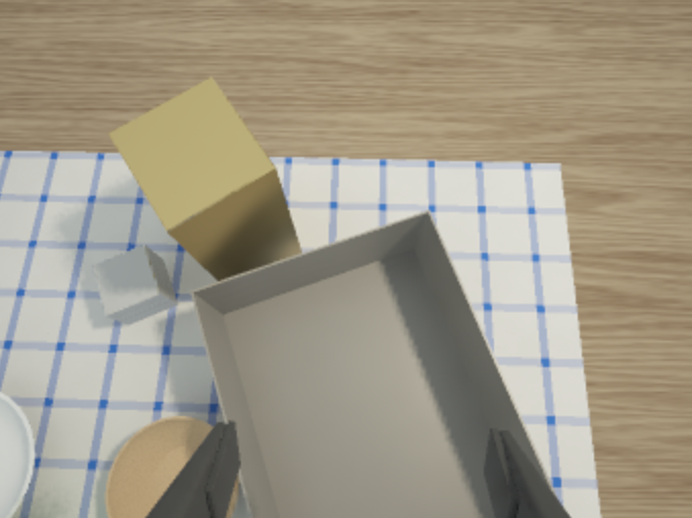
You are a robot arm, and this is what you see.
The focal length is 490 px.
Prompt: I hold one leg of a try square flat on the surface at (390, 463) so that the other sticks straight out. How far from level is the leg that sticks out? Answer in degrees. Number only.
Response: 90

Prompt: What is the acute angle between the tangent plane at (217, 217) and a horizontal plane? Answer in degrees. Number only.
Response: 90

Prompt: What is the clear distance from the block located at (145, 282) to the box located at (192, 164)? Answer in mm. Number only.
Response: 33

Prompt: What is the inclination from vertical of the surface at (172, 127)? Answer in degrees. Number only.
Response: 90

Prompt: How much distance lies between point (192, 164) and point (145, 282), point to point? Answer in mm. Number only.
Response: 137

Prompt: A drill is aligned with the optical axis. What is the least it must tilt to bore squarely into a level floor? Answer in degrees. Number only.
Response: 17

